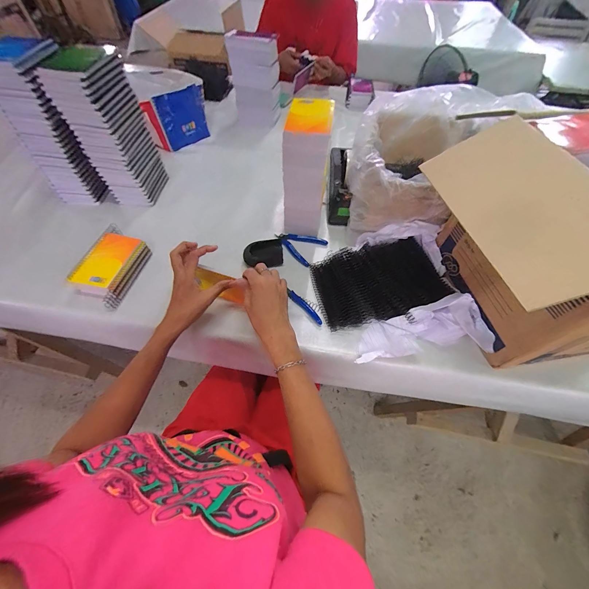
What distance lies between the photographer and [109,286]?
49.1cm

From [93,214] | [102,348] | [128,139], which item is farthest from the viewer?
[102,348]

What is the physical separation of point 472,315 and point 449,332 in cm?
5.8

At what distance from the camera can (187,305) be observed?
44.1 centimetres

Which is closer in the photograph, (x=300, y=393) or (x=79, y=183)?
(x=300, y=393)

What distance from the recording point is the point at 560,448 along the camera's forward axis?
34.53 inches

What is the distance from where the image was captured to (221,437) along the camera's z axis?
404 mm

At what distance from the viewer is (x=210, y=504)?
0.22 metres

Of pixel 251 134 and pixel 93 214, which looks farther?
pixel 251 134

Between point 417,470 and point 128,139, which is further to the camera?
point 417,470

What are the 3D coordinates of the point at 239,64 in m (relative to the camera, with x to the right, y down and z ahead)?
(-0.147, -0.615, 0.719)

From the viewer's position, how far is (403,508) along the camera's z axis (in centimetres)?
98.0

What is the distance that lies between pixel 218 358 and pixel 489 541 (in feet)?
3.81

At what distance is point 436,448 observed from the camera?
108.0 centimetres

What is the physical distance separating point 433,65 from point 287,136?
133.8 centimetres

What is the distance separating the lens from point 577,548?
89.4 centimetres

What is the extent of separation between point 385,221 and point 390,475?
101.0 cm

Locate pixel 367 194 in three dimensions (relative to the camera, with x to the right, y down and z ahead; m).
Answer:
(0.139, -0.190, 0.512)

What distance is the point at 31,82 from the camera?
44.0 centimetres

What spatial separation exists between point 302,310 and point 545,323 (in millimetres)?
366

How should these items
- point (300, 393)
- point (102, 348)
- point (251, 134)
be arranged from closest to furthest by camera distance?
1. point (300, 393)
2. point (251, 134)
3. point (102, 348)

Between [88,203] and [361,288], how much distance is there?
67.6 centimetres

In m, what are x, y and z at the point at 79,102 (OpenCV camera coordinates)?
(-0.365, -0.326, 0.456)
